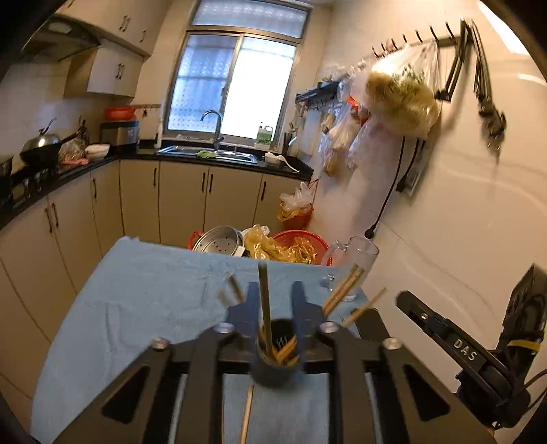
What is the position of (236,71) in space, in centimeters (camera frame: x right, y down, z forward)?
(-35.2, -154.1, 152.3)

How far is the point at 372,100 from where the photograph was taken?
0.453m

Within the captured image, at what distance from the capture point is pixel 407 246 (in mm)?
539

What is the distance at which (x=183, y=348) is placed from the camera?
0.068m

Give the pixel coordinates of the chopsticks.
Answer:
(265, 307)

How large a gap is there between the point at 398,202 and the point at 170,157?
136.1 cm

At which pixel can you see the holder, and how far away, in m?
[274, 369], 0.237 m

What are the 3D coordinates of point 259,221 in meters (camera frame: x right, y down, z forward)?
(-0.104, -0.096, 1.567)

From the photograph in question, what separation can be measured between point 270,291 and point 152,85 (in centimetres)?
209.3

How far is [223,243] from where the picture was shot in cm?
91.5

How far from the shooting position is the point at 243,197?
1459 millimetres

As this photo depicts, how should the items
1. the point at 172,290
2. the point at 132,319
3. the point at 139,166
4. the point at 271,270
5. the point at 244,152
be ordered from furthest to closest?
the point at 244,152, the point at 139,166, the point at 271,270, the point at 172,290, the point at 132,319

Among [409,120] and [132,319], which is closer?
[132,319]

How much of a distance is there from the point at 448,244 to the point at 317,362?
53.5 centimetres

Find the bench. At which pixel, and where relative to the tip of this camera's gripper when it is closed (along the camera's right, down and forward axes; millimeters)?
(137, 307), offset (-266, 109, 200)

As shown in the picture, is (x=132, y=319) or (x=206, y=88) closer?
(x=132, y=319)

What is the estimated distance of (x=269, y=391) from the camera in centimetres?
26.5

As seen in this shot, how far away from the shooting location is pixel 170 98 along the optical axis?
5.050 feet

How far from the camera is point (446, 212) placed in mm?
403

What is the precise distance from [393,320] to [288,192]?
1129 mm
